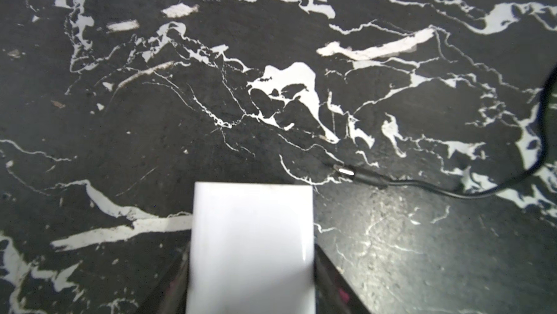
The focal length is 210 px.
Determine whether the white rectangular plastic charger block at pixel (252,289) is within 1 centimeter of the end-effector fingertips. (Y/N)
N
